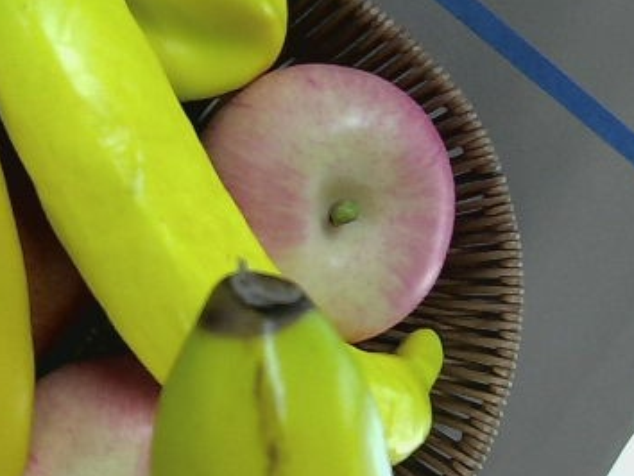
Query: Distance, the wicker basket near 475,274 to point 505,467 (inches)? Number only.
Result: 3.7
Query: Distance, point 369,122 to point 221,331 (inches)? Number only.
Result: 5.4
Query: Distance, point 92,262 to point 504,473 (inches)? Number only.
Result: 8.3
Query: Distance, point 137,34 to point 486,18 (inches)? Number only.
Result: 6.3
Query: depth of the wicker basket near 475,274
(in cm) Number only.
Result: 29.1
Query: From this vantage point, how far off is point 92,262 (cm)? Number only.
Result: 19.7
